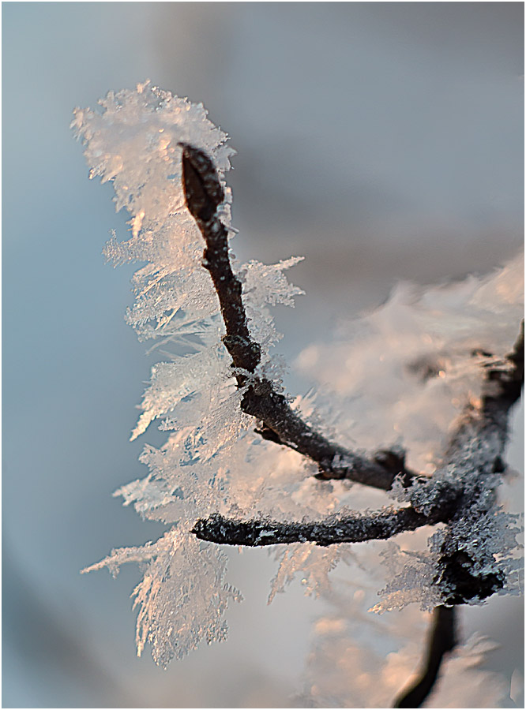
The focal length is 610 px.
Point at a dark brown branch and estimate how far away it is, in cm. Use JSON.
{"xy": [249, 349], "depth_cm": 6.4}
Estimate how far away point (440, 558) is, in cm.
7.9
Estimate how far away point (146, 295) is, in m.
0.07
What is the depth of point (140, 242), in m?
0.07
